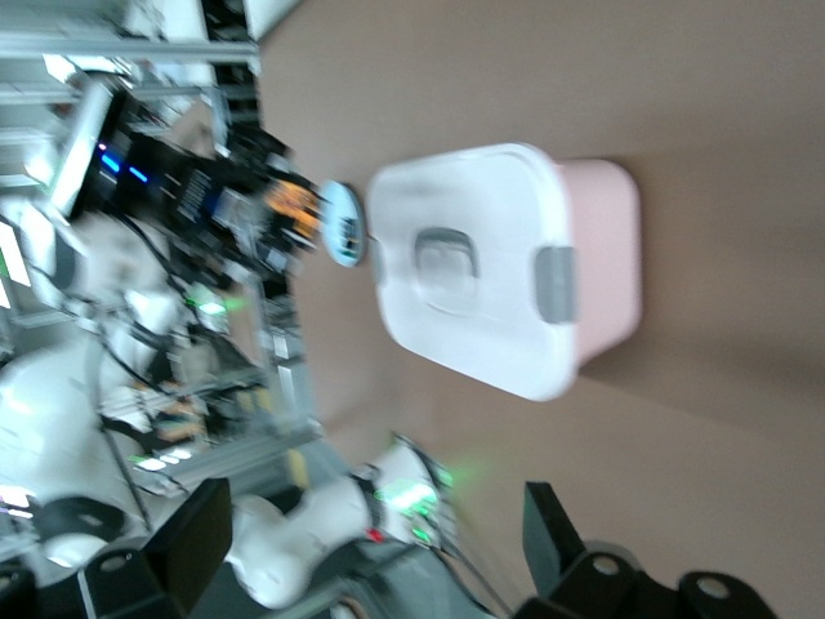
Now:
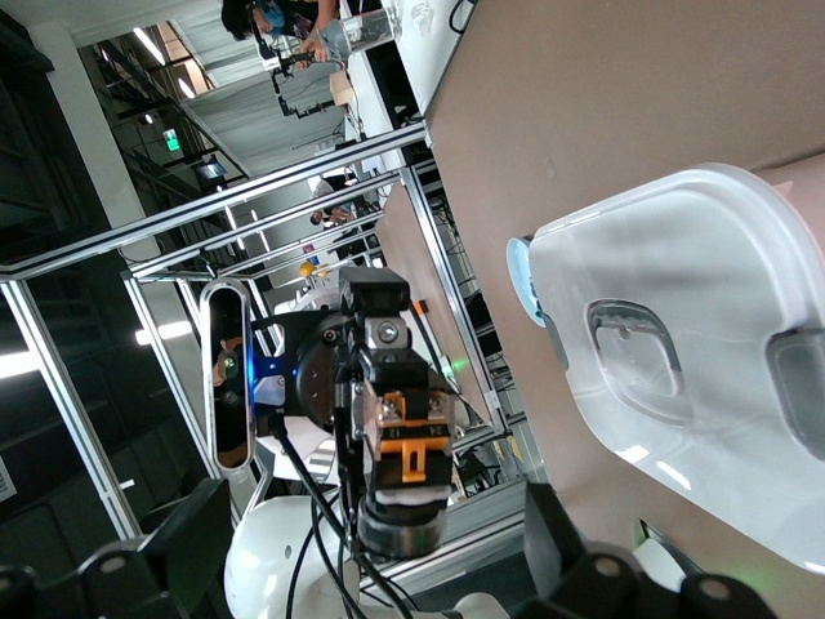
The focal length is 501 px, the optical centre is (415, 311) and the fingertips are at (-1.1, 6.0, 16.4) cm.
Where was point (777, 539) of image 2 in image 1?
[513, 382]
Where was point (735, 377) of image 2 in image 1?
[509, 278]
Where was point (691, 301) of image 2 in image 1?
[493, 229]
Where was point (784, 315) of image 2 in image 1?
[545, 238]
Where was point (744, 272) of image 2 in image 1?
[528, 211]
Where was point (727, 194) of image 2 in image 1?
[531, 161]
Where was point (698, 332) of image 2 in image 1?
[493, 250]
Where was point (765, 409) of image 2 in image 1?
[522, 297]
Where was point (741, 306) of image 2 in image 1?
[523, 232]
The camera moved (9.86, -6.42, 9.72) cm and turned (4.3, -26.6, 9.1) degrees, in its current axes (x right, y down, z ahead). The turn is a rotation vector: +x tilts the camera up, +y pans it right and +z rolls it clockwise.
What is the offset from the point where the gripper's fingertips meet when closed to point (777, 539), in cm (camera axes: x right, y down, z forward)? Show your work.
Match in image 1: (513, 382)
Lens distortion: small
Corrected for the turn = (513, 382) rotated by (-4.3, 26.6, -9.1) degrees = (823, 401)
Parallax in y = 401 − 539 = -138 px
Pixels from centre = 401 − 311 = 90 px
Depth = (focal length × move down − pixels from centre × move ahead) ÷ parallax = (501 × (-6.42) − 90 × 9.72) ÷ (-138) = (-3216.42 − 874.8) ÷ (-138) = -4091.22 ÷ (-138) = 29.6 cm
Right of the camera ≈ 21.7 cm
Down from the camera ≈ 13.7 cm
From the fingertips = (right, down, depth) − fingertips = (21.7, 13.7, 29.6) − (-1.1, 6.0, 16.4) = (22.8, 7.7, 13.2) cm
Between the fingers? no
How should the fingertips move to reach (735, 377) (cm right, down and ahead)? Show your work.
Match in image 1: (509, 278)
Lens distortion: small
Corrected for the turn = (509, 278) rotated by (-4.3, 26.6, -9.1) degrees = (788, 274)
Parallax in y = 274 − 377 = -103 px
Pixels from centre = 274 − 311 = -37 px
Depth = (focal length × move down − pixels from centre × move ahead) ÷ parallax = (501 × (-6.42) − (-37) × 9.72) ÷ (-103) = (-3216.42 − (-359.64)) ÷ (-103) = -2856.78 ÷ (-103) = 27.7 cm
Right of the camera ≈ 17.9 cm
Down from the camera ≈ 3.7 cm
From the fingertips = (right, down, depth) − fingertips = (17.9, 3.7, 27.7) − (-1.1, 6.0, 16.4) = (19.0, -2.3, 11.3) cm
Between the fingers? no
